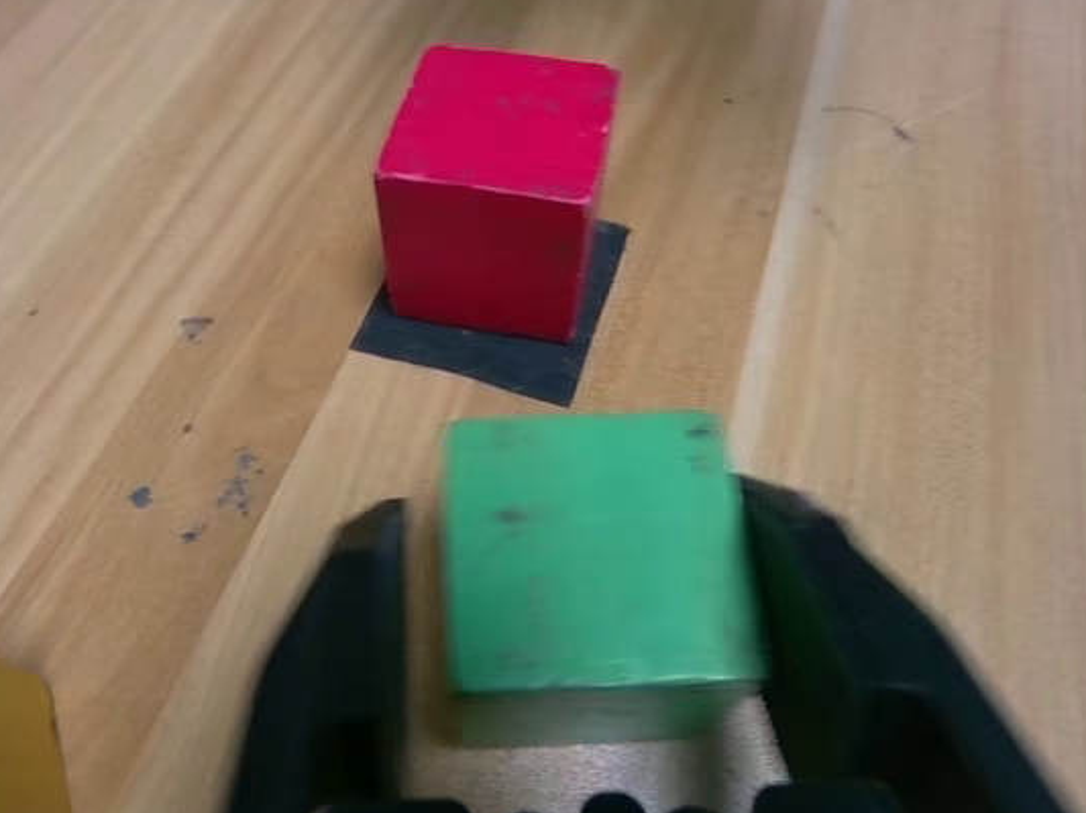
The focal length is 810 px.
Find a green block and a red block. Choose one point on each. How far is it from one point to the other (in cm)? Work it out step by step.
Green block: pixel (595, 561), depth ~ 11.3 cm
Red block: pixel (496, 147), depth ~ 15.1 cm
Difference in the image plane ~ 7.5 cm
Depth difference = 15.1 - 11.3 = 3.8 cm
Straight-line distance = sqrt(difference in the image plane**2 + depth difference**2) = sqrt(7.5**2 + 3.8**2) = 8.4 cm
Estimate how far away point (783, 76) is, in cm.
21.8
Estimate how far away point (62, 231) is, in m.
0.19
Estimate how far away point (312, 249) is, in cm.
19.1
